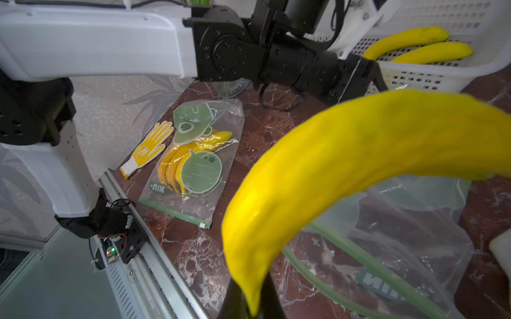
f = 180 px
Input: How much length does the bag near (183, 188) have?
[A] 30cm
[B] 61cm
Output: A
